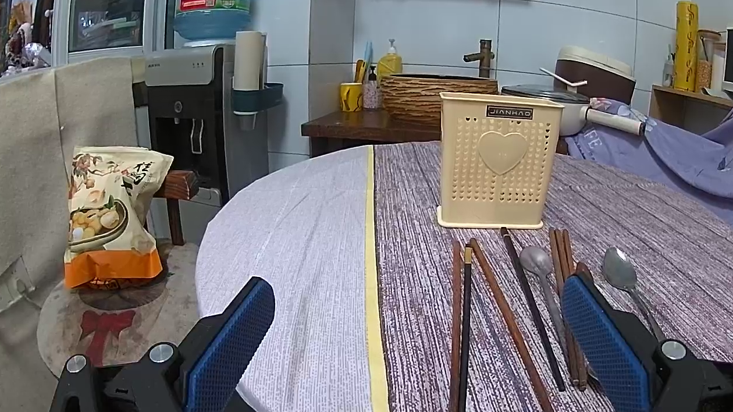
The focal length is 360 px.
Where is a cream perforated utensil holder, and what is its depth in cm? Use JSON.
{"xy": [499, 141], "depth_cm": 39.0}
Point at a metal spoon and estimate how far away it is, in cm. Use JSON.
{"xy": [618, 270], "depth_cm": 30.6}
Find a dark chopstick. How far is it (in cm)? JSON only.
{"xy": [476, 249], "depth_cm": 36.7}
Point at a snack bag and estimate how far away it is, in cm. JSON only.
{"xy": [114, 183], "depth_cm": 40.9}
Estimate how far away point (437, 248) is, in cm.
37.7
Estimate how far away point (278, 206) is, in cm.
45.5
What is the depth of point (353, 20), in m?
1.375
